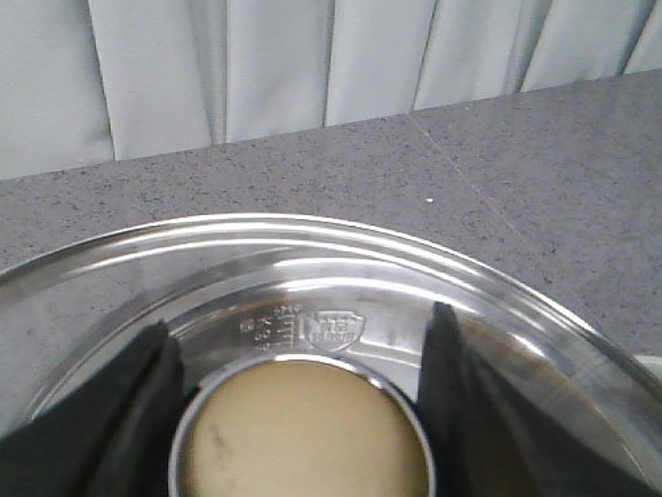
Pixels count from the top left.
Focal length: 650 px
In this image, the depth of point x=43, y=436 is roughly 7.9 cm.
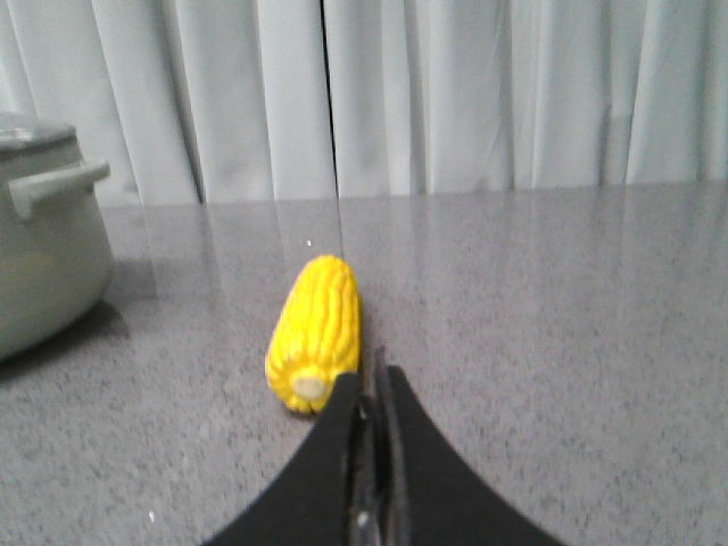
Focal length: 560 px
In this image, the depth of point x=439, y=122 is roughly 73.7 cm.
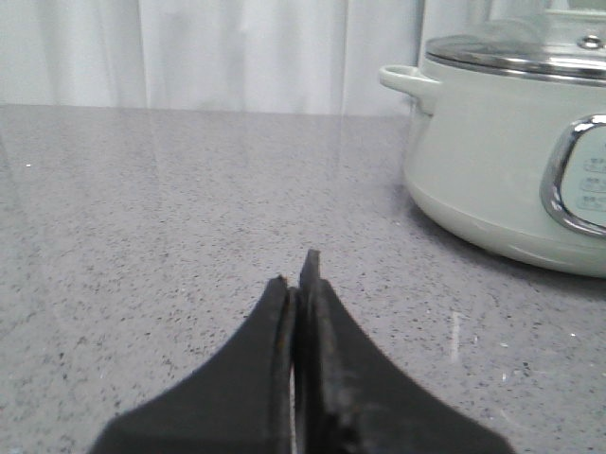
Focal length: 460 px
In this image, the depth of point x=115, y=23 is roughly 69.8 cm.
